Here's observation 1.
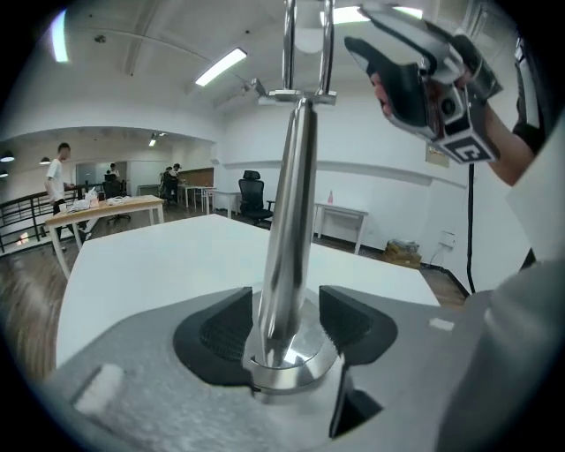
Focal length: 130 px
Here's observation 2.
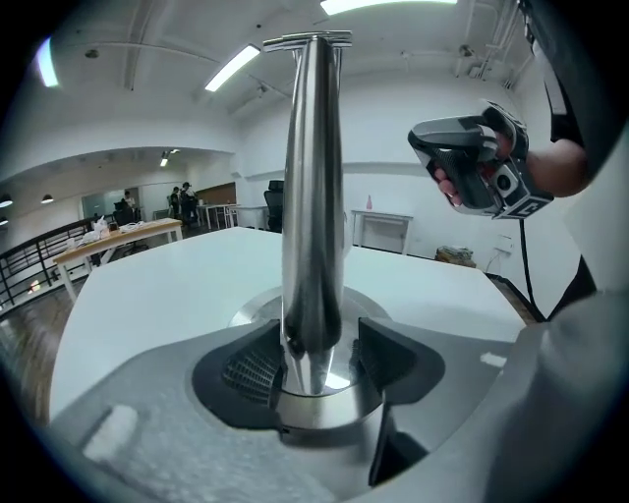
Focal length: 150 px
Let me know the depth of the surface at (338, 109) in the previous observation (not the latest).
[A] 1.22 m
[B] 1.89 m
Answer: B
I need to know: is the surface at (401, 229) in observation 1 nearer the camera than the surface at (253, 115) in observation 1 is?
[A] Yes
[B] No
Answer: A
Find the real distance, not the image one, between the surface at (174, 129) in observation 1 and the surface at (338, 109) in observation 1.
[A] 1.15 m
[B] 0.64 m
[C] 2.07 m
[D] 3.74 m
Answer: D
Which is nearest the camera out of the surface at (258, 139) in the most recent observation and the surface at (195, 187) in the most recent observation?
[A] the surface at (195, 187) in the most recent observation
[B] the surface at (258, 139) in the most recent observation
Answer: B
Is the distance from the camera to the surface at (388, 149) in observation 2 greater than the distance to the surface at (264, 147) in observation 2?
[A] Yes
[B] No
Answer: B
